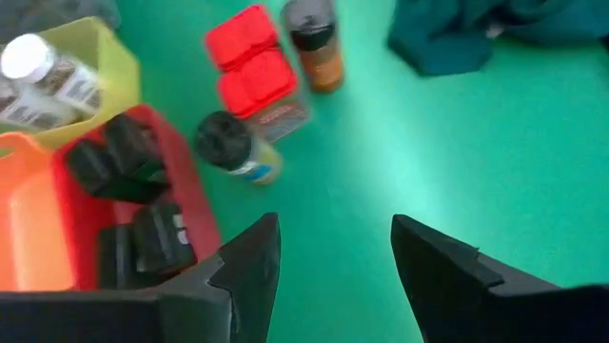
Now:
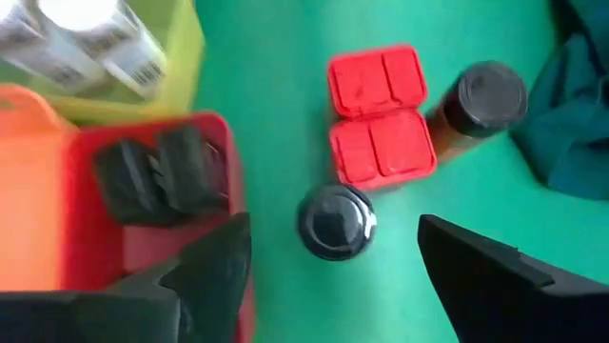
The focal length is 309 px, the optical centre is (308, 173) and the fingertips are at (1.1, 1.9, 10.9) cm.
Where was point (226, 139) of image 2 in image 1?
[154, 119]
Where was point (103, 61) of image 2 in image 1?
[58, 97]
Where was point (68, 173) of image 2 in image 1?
[55, 180]
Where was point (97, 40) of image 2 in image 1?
[46, 81]
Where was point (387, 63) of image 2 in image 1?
[242, 22]
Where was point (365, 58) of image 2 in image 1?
[227, 25]
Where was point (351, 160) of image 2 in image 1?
[233, 100]
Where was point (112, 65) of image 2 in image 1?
[65, 97]
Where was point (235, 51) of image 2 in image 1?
[161, 62]
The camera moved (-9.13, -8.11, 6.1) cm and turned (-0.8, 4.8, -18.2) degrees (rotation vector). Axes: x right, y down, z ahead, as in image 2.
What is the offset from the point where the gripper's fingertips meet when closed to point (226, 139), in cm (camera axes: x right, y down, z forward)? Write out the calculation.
In image 1: (154, 119)
Lens distortion: small
Corrected for the turn = (154, 119) rotated by (0.8, -4.8, 18.2) degrees = (147, 60)
Parallax in x = 147 - 226 = -79 px
Pixels from centre = 147 - 308 = -161 px
Depth = (focal length * move right - pixels from centre * move ahead) / parallax = (309 * (-9.13) - (-161) * 6.1) / (-79) = (-2821.17 - (-982.1)) / (-79) = -1839.07 / (-79) = 23.3 cm
Right of the camera = (x - centre x) * depth / focal length = (226 - 308) * 23.3 / 309 = -6.2 cm
Down from the camera = (y - centre y) * depth / focal length = (139 - 173) * 23.3 / 309 = -2.6 cm
From the fingertips = (right, down, depth) - fingertips = (-6.2, -2.6, 23.3) - (1.1, 1.9, 10.9) = (-7.3, -4.5, 12.4) cm
Would closing now pinch that exact spot? no
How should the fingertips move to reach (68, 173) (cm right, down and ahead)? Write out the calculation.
In image 1: (55, 180)
Lens distortion: small
Corrected for the turn = (55, 180) rotated by (0.8, -4.8, 18.2) degrees = (21, 86)
Parallax in y = 86 - 173 = -87 px
Pixels from centre = 86 - 173 = -87 px
Depth = (focal length * move down - pixels from centre * move ahead) / parallax = (309 * (-8.11) - (-87) * 6.1) / (-87) = (-2505.99 - (-530.7)) / (-87) = -1975.29 / (-87) = 22.7 cm
Right of the camera ≈ -17.9 cm
Down from the camera ≈ 0.0 cm
From the fingertips = (right, down, depth) - fingertips = (-17.9, 0.0, 22.7) - (1.1, 1.9, 10.9) = (-19.0, -1.9, 11.8) cm
Would closing now pinch that exact spot? no
